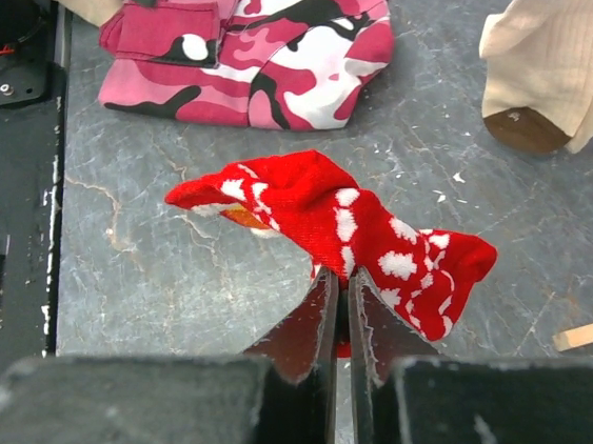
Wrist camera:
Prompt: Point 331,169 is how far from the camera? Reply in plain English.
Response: The depth of point 331,169 is 14.0 centimetres.

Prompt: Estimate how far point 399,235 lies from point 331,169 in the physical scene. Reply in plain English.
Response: Taking depth into account, point 331,169 and point 399,235 are 3.3 centimetres apart.

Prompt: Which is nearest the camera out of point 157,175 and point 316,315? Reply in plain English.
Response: The nearer to the camera, of point 157,175 and point 316,315, is point 316,315.

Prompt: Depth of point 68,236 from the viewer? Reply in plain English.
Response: Point 68,236 is at a depth of 42.1 centimetres.

